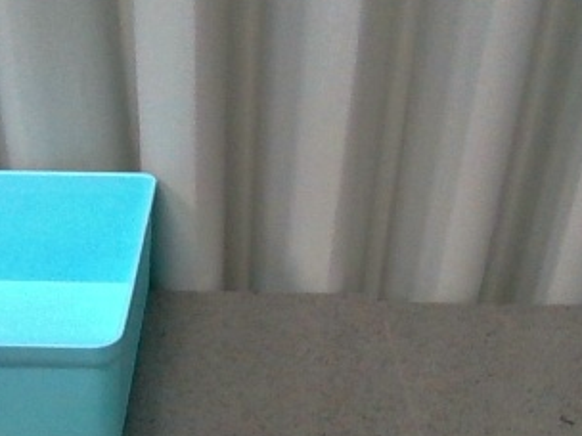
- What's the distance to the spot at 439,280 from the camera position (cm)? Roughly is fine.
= 66
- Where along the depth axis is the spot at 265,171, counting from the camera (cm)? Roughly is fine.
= 63
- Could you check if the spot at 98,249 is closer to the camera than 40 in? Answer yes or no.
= Yes
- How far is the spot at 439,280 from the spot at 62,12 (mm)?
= 369
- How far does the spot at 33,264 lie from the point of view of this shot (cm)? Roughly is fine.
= 62
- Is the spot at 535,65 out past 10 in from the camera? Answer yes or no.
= Yes
